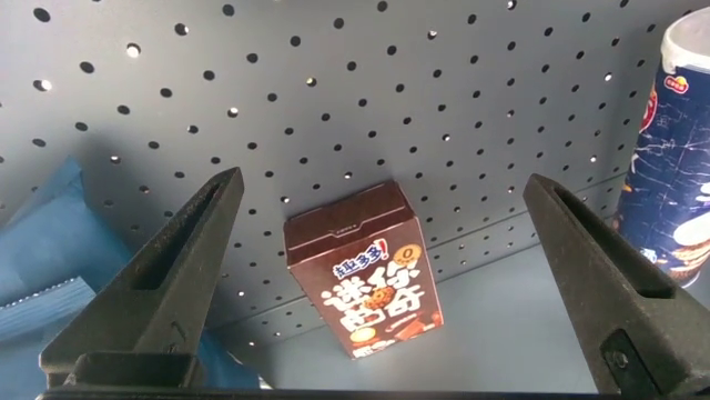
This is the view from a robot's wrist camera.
**Question:** How wide do my fingers need to spread to hold the brown box? Give it in cm. Round it. Write numbers in words.
**Answer:** Nine centimetres

